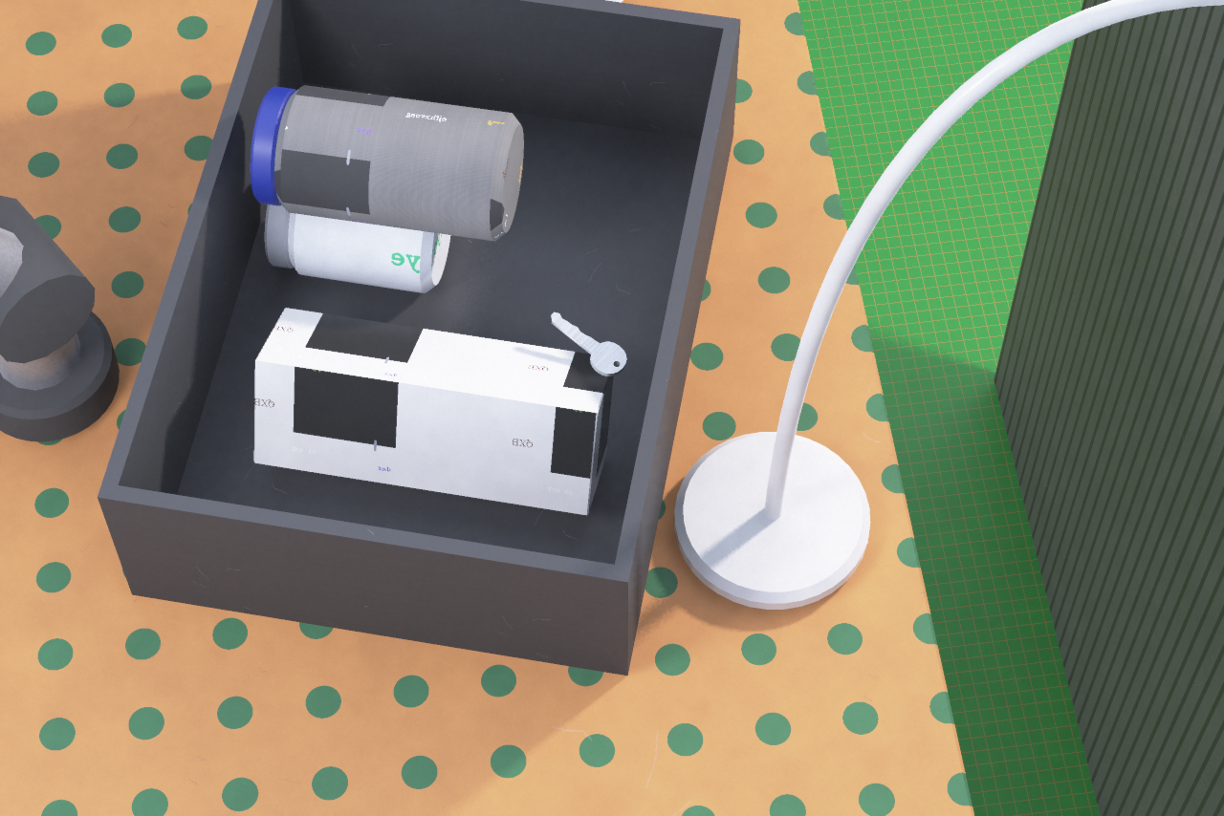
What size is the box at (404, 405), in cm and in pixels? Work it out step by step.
Physical size ≈ 20.9 cm
Edge pixels: (256, 383), (607, 437)
Size in the image = √((607 − 256)² + (437 − 383)²) = 355 px
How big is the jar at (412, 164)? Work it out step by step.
Physical size ≈ 16.1 cm
Edge pixels: (251, 143), (521, 179)
Size in the image = √((521 − 251)² + (179 − 143)²) = 272 px
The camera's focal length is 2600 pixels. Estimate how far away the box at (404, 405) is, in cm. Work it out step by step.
Depth = focal length × physical size ÷ size in the image = 2600 × 20.9 ÷ 355 = 153.1 cm
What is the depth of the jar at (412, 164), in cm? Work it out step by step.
Depth = focal length × physical size ÷ size in the image = 2600 × 16.1 ÷ 272 = 153.9 cm
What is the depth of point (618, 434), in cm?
160.0
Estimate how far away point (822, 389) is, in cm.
162.0
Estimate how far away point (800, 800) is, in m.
1.479
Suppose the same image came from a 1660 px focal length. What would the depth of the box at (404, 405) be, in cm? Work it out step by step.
Depth = focal length × physical size ÷ size in the image = 1660 × 20.9 ÷ 355 = 97.7 cm
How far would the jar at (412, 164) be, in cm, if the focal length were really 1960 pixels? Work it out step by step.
Depth = focal length × physical size ÷ size in the image = 1960 × 16.1 ÷ 272 = 116.0 cm
